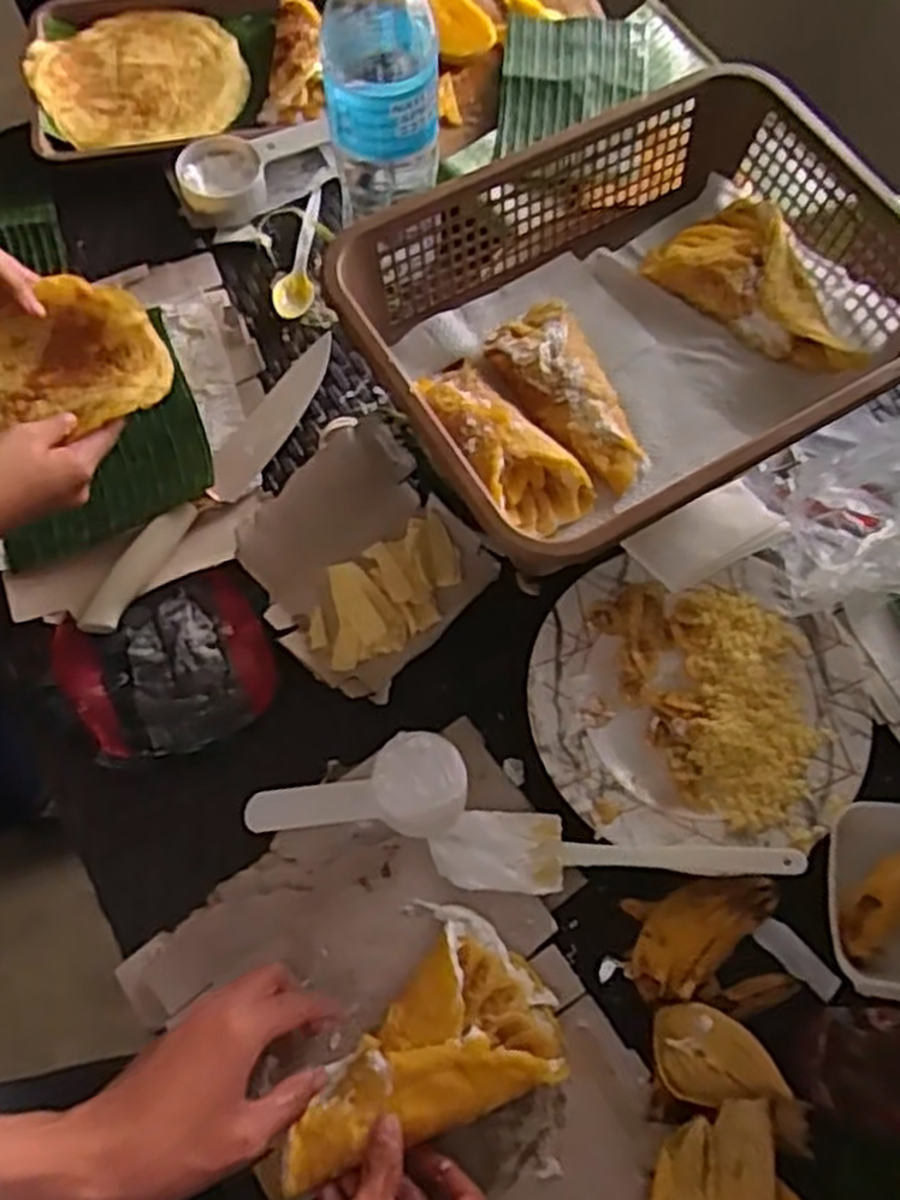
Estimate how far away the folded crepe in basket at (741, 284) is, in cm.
64.4
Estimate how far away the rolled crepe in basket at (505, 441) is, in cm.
58.8
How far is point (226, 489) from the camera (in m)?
0.664
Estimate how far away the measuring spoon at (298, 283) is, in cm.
76.7
